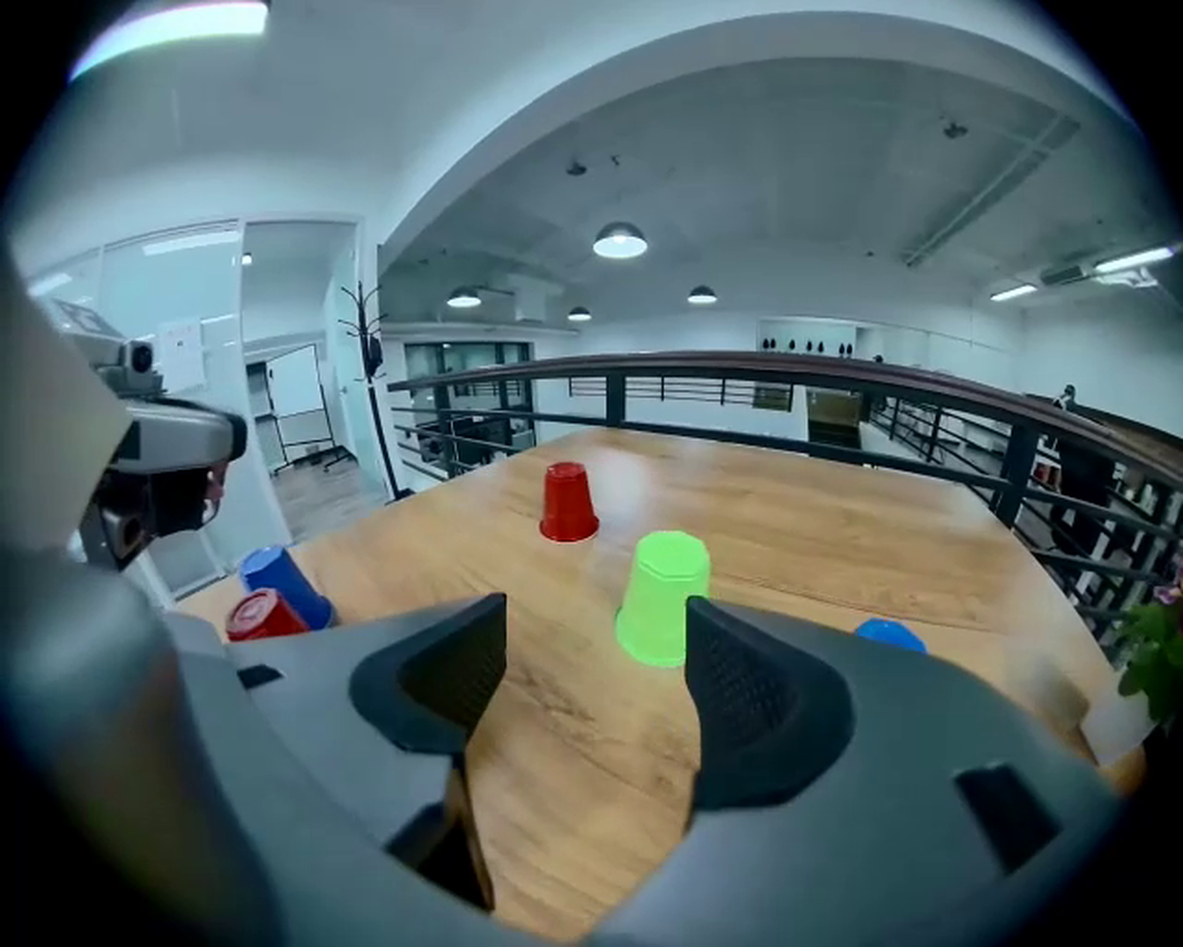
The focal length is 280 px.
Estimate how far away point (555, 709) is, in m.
0.141
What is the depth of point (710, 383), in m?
5.888
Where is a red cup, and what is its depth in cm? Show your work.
Pixel: (568, 518)
Edge pixels: (544, 502), (590, 502)
Apparent size = 590 - 544 = 46 px
Actual size ≈ 5.1 cm
Depth = focal length × actual size / apparent size = 280 × 5.1 / 46 = 31.0 cm
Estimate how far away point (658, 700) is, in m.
0.144
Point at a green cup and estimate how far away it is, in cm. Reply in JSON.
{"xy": [671, 563], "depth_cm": 16.2}
